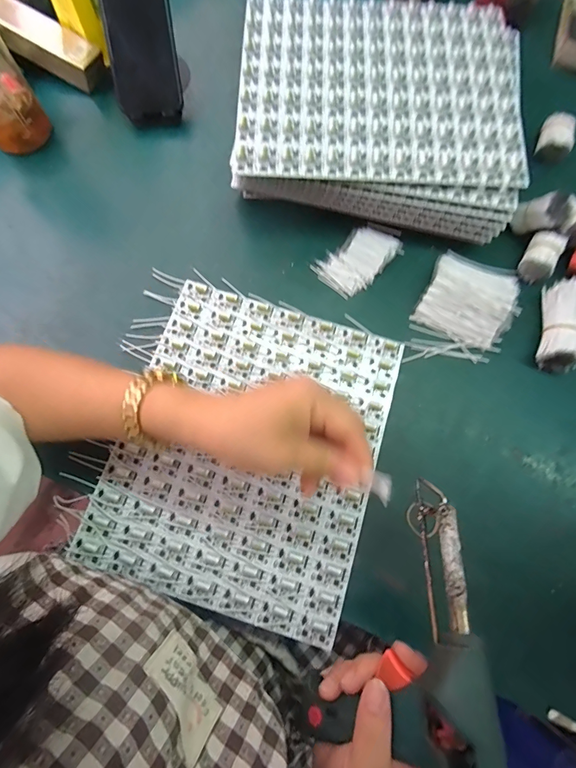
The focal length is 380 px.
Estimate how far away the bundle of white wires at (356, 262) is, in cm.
41.7
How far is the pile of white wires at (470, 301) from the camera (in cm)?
40.3
